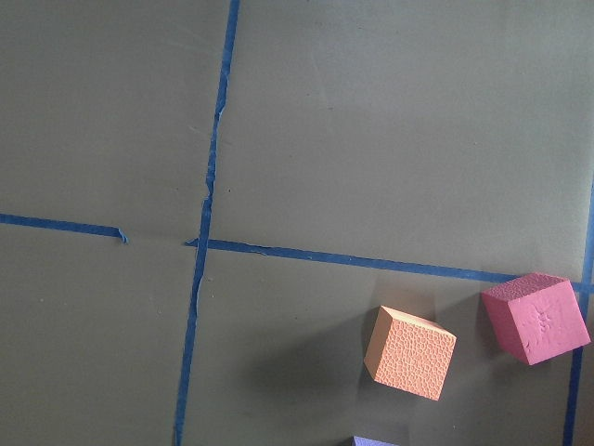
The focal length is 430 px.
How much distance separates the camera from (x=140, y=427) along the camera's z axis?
0.44 metres

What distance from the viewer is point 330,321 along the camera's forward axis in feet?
1.46

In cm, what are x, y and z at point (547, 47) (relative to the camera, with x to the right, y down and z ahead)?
(26.0, -18.1, 44.6)

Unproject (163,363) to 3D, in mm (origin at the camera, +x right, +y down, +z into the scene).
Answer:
(-139, 147, 445)

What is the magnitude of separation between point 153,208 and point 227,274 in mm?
104

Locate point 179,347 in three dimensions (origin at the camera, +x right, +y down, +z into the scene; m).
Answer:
(-0.123, 0.131, 0.445)

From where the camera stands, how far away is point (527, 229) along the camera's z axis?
0.44 m

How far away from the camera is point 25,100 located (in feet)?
1.48

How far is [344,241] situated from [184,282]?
17.2 centimetres

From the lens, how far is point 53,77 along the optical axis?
1.479ft

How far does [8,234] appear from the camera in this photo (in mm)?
449

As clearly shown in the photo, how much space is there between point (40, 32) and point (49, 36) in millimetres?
11

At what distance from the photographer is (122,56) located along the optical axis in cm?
45.0

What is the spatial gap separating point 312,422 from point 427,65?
1.274 ft

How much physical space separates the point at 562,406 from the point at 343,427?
22.7cm

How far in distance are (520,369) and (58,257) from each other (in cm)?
49.3

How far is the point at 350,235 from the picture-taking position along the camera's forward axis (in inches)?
17.53

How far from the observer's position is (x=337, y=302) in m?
0.44
